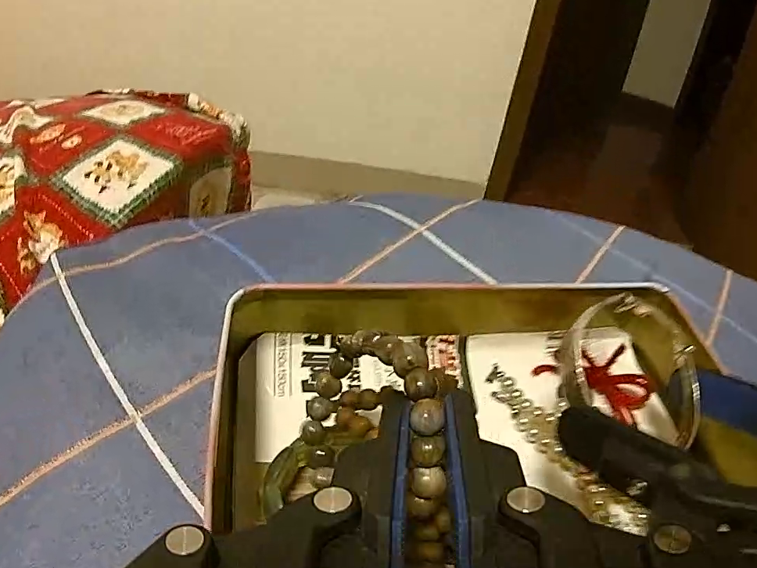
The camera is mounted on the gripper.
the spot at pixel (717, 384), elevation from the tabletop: 5.4 cm
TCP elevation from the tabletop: 5.4 cm
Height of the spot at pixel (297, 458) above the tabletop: 1.7 cm
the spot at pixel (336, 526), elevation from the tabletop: 8.3 cm
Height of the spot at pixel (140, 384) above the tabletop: 0.0 cm
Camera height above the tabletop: 16.4 cm
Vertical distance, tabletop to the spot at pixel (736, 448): 3.3 cm
